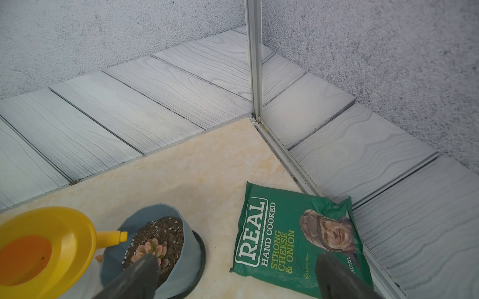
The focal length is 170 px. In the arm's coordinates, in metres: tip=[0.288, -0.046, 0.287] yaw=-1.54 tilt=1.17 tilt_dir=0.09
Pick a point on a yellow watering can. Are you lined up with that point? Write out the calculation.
Yellow watering can: at (46, 246)
Where the gripper would land if lowered straight down: (259, 293)
Offset right in the image ≈ -0.208 m
Offset up in the image ≈ 0.023 m
Image right, in the arm's axes = (cos(yaw), sin(yaw)) = (cos(-1.54), sin(-1.54)) = (0.031, -1.000)
Image up, in the arm's axes = (-sin(yaw), cos(yaw)) = (1.000, 0.031)
Move = offset right · image right + offset up · image up = -0.208 · (0.031, -1.000) + 0.023 · (1.000, 0.031) = (0.017, 0.209) m
Goal = tip + move = (0.288, -0.046) + (0.017, 0.209) = (0.305, 0.163) m
Distance to move = √(0.017² + 0.209²) = 0.210 m
Lined up (within 0.02 m)? 0.210 ≥ 0.02, so no
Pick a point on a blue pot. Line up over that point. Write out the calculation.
Blue pot: at (187, 248)
Where the gripper would land if lowered straight down: (259, 293)
Offset right in the image ≈ -0.100 m
Offset up in the image ≈ 0.044 m
Image right, in the arm's axes = (cos(yaw), sin(yaw)) = (cos(-1.54), sin(-1.54)) = (0.031, -1.000)
Image up, in the arm's axes = (-sin(yaw), cos(yaw)) = (1.000, 0.031)
Move = offset right · image right + offset up · image up = -0.100 · (0.031, -1.000) + 0.044 · (1.000, 0.031) = (0.041, 0.101) m
Goal = tip + move = (0.288, -0.046) + (0.041, 0.101) = (0.329, 0.055) m
Distance to move = √(0.041² + 0.101²) = 0.109 m
Lined up to begin with (within 0.02 m)? 0.109 ≥ 0.02, so no
